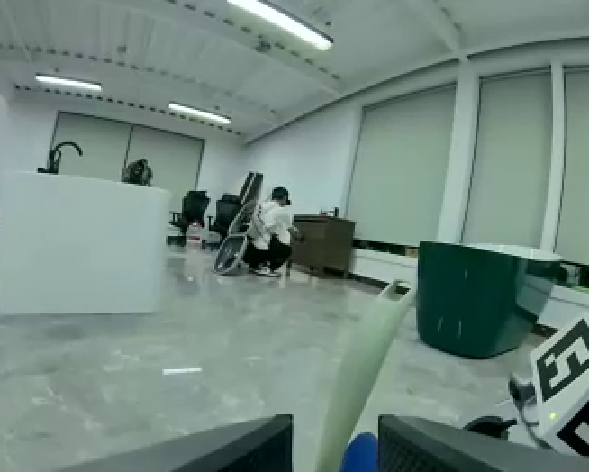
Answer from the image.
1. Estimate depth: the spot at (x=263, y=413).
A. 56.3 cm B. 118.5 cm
A
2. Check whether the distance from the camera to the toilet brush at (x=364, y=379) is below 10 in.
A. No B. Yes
B
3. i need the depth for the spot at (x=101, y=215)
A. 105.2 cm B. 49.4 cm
A
